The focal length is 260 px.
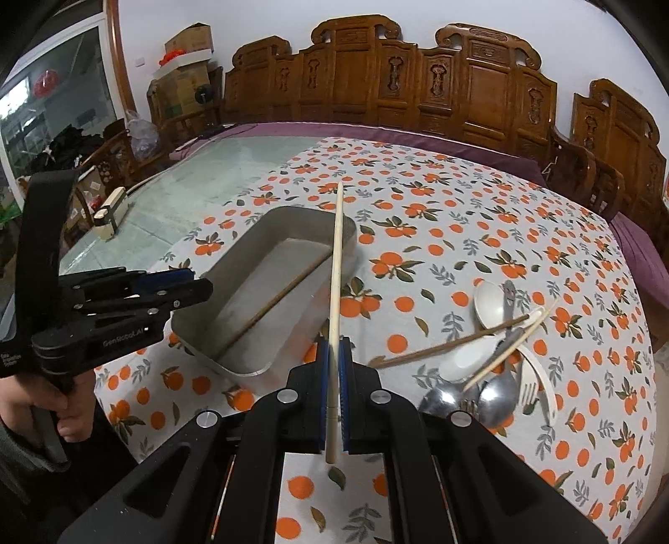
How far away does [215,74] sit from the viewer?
1.384 meters

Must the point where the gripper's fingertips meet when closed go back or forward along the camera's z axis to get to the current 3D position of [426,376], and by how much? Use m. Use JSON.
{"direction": "forward", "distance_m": 0.084}

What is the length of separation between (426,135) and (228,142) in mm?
857

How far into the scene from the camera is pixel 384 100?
3.449 feet

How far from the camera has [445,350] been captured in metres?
0.228

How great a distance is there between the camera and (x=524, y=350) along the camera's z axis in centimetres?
19.3

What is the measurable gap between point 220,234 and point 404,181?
351 millimetres

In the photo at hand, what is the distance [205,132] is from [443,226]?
1.838m

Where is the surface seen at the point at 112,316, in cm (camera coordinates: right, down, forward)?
(-12.3, 1.9, 10.4)

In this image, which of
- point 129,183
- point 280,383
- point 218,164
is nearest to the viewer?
point 280,383

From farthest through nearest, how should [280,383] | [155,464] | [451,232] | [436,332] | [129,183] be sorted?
[129,183] > [451,232] > [436,332] > [280,383] > [155,464]

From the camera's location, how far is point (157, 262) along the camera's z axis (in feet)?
1.171

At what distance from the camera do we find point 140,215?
1.656 ft

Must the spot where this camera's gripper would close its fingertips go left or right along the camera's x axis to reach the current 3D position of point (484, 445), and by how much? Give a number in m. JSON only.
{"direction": "right", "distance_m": 0.041}

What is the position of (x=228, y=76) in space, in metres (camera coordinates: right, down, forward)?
(-0.781, -1.548, 1.353)

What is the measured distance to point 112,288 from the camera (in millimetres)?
147

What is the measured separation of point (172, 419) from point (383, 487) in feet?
0.674

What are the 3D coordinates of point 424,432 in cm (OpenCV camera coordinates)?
(2.6, 4.3, 6.1)

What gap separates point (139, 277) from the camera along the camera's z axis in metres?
0.166

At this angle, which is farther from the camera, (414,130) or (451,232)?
(414,130)

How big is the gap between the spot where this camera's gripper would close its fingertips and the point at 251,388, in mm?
112

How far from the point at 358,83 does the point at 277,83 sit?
570mm

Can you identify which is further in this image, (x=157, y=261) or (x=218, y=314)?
(x=157, y=261)

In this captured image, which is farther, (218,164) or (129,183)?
(129,183)

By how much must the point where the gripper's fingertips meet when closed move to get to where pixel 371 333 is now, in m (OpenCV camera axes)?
(0.037, 0.014, 0.121)

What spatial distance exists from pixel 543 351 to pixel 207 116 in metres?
2.126

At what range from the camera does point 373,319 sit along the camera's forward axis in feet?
0.854
